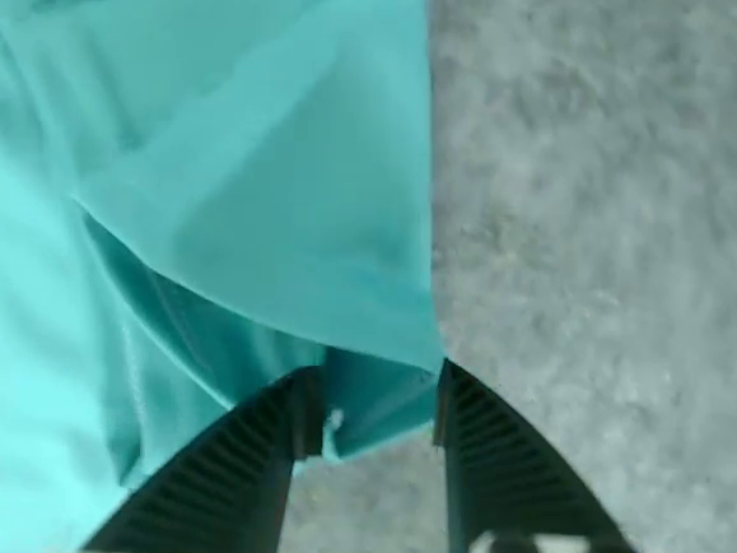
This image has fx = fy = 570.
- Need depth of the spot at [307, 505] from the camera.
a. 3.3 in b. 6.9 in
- b
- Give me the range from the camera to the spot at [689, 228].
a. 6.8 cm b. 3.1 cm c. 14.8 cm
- c
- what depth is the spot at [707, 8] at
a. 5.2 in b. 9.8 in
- a
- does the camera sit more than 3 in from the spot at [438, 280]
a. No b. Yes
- b
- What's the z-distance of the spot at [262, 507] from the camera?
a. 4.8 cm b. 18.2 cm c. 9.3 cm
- c
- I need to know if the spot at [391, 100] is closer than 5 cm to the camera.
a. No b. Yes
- a
